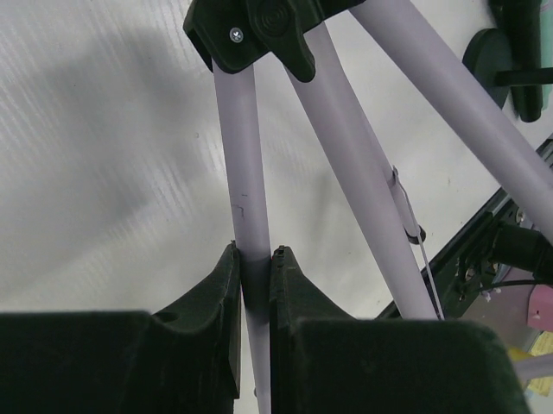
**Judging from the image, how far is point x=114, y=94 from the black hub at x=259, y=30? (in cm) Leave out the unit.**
11

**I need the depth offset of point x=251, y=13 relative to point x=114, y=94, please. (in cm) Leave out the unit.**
-8

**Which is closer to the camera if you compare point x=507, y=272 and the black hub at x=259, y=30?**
black hub at x=259, y=30

